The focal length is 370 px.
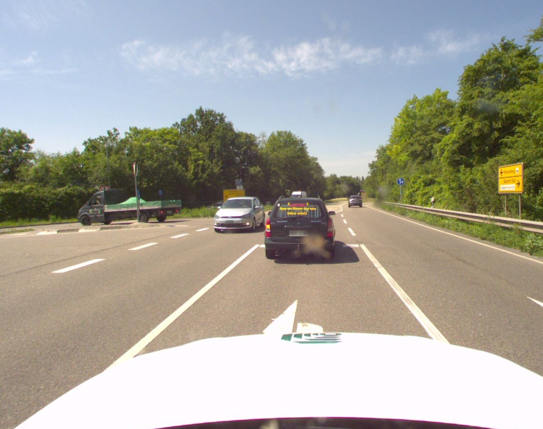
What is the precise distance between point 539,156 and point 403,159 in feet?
87.7

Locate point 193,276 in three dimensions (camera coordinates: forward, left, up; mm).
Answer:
(7161, 1413, -1130)

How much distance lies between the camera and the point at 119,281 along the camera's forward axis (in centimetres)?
691

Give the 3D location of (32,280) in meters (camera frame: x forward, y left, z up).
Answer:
(7.28, 4.29, -1.17)

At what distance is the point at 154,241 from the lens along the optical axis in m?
12.8

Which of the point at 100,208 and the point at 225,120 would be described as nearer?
the point at 100,208

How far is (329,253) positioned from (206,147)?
160 ft

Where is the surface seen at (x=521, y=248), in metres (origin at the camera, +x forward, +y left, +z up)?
(9.17, -6.59, -0.88)

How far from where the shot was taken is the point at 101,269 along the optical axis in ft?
26.6

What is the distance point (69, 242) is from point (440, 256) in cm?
1210

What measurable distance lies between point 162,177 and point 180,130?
13860 mm

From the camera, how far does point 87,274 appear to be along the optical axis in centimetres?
769

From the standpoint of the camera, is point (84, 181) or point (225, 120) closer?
point (84, 181)

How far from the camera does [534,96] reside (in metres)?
13.1

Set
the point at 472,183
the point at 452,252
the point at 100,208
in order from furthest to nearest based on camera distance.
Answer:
the point at 100,208, the point at 472,183, the point at 452,252

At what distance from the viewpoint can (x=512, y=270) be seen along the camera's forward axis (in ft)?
22.3

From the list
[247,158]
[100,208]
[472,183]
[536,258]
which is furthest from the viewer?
[247,158]

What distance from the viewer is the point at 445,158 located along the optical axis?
24.2 m

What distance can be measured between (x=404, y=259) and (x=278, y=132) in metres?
72.2

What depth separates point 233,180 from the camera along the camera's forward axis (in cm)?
5574

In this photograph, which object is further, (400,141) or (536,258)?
(400,141)

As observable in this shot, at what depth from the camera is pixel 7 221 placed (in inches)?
1393

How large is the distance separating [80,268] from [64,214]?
33.9m
